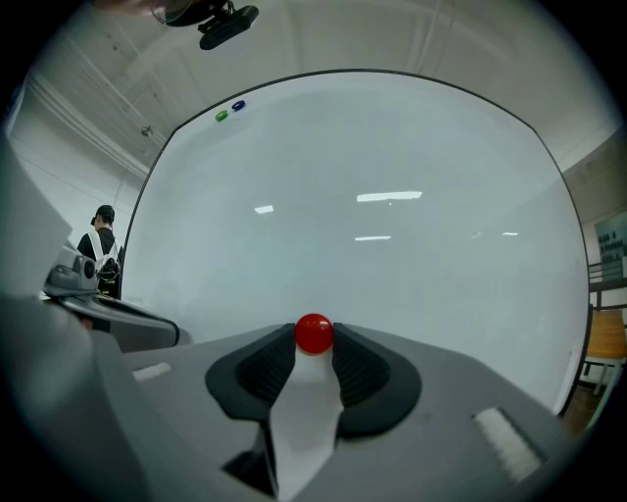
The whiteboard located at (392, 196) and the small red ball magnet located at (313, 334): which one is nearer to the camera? Pretty sure it's the small red ball magnet.
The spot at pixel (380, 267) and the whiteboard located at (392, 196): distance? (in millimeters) Around 73mm.
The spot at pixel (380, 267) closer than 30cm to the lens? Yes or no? Yes
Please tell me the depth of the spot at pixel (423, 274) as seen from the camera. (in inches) Looks like 4.5in.
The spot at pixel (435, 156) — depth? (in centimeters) I'd estimate 13.6cm.
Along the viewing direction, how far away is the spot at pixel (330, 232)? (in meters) 0.136m.
